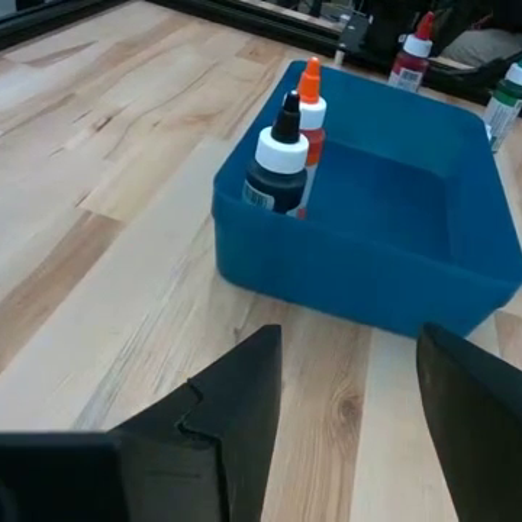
required end effector move to reach the white cap at column 280, row 157 (meters; count right and up and forward as positive):
-0.026, 0.025, 0.154
